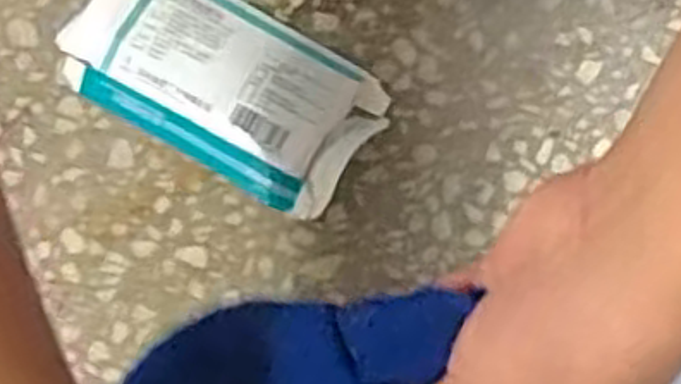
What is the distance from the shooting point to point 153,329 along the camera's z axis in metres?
0.505

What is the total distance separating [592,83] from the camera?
1.704 ft

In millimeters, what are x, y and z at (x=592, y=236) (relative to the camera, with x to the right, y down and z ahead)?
(65, 12, 288)

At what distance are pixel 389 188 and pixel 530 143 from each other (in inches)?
2.71

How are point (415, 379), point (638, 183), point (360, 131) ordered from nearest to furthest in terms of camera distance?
point (638, 183) < point (415, 379) < point (360, 131)

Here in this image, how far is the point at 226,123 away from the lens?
497mm

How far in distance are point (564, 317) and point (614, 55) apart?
10.27 inches

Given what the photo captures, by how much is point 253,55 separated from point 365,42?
5.5 centimetres

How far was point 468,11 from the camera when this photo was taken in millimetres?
528

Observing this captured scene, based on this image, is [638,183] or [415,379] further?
[415,379]

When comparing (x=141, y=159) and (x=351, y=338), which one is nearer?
(x=351, y=338)

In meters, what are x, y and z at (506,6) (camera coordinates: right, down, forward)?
(0.079, -0.089, 0.528)

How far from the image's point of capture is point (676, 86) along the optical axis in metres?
0.275

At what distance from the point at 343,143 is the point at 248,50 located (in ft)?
0.210

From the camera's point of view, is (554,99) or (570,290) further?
(554,99)

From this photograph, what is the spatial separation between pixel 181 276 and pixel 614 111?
21.4 cm

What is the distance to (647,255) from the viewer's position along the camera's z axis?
275mm

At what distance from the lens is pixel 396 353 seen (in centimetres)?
34.3

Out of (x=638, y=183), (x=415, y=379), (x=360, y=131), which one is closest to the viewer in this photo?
(x=638, y=183)

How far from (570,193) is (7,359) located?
0.156m

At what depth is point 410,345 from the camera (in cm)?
34.3

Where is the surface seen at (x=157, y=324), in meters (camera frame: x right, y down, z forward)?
(-0.082, 0.059, 0.504)

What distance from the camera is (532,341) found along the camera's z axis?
29.5 centimetres
